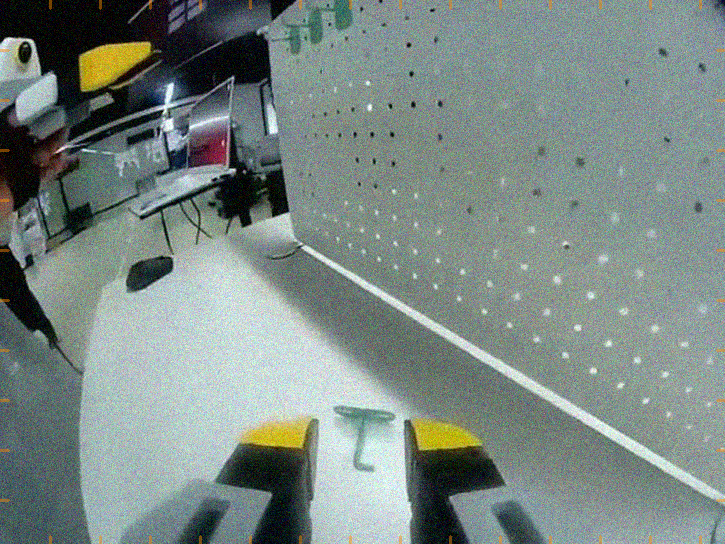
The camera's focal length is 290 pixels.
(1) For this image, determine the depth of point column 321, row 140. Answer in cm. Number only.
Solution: 31.0
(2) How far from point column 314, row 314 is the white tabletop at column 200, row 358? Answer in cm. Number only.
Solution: 13.2
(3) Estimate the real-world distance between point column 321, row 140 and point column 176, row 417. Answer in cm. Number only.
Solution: 32.2
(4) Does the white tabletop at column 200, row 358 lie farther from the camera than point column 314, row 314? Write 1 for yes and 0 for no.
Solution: 0
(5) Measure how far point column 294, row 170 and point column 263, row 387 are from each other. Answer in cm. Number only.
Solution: 29.2
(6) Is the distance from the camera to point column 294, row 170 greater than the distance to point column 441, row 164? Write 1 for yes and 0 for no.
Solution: 1
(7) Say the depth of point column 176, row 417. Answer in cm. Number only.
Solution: 18.9
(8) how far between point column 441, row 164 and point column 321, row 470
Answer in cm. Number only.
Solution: 23.1
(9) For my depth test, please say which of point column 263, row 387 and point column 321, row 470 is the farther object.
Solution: point column 263, row 387
